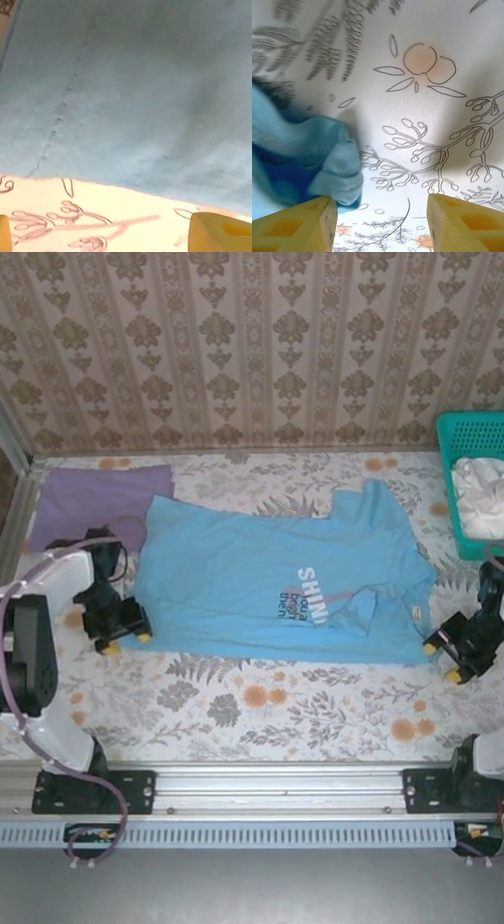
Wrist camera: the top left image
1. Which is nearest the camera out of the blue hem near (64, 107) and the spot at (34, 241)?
Closer: the blue hem near (64, 107)
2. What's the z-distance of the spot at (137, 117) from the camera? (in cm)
That's 10.2 centimeters.
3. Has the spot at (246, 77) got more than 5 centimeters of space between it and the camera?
yes
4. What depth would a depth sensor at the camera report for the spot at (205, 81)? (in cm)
Around 9.9 centimeters.
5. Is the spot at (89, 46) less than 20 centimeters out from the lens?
yes
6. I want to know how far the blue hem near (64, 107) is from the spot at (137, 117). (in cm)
I'd say 2.0 centimeters.
